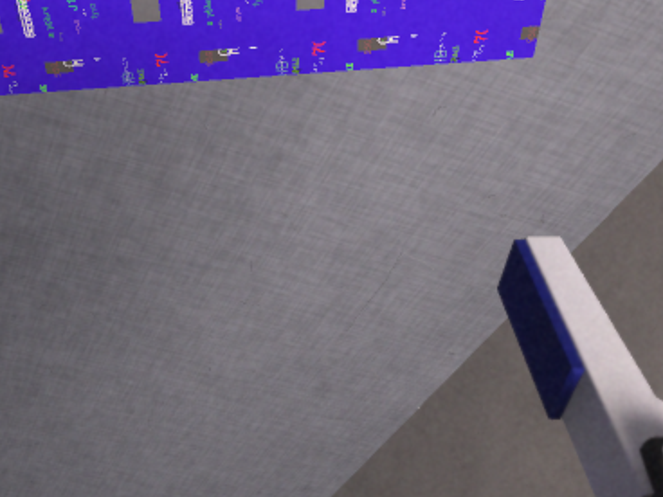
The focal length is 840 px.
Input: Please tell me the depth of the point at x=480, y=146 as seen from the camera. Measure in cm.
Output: ~35.2 cm
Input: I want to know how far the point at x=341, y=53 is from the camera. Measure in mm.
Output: ~299 mm
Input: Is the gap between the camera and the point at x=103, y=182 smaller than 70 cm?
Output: Yes
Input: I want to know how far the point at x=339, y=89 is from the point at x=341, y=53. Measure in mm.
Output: ~25 mm
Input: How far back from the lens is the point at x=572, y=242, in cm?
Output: ~40.0 cm
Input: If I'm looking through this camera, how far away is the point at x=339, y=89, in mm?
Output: ~322 mm
